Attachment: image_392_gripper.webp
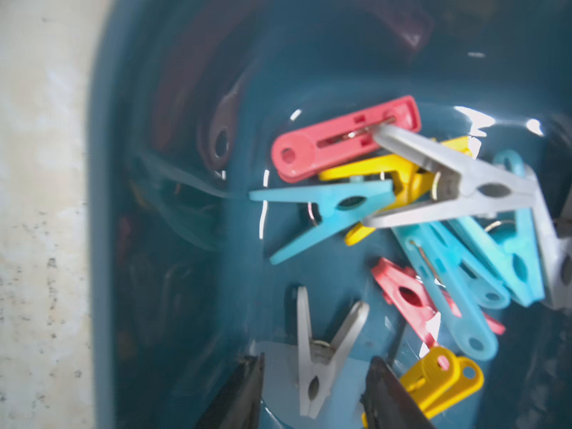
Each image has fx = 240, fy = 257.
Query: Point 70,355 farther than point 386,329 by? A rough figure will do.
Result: 3 cm.
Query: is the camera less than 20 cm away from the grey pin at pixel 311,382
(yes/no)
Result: Yes.
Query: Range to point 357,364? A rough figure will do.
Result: 11 cm.
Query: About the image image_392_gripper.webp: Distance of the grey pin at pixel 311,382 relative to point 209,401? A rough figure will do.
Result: 4 cm.
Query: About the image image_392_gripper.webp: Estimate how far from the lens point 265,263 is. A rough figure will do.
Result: 11 cm.
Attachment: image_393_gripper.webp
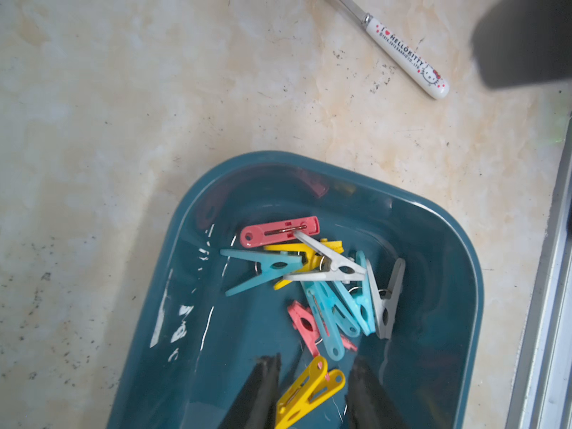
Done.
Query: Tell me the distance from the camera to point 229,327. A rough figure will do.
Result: 17 cm.
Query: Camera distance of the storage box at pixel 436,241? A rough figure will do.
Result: 13 cm.
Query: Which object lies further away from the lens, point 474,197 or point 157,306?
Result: Point 474,197.
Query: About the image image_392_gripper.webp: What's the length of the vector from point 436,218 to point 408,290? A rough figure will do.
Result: 3 cm.
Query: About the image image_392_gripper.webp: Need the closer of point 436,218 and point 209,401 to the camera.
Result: Point 436,218.
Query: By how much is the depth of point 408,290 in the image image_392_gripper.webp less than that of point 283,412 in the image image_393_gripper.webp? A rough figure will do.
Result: 6 cm.
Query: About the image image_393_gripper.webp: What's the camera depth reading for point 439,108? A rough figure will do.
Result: 19 cm.
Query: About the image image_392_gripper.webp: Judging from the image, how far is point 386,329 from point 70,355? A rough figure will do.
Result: 16 cm.
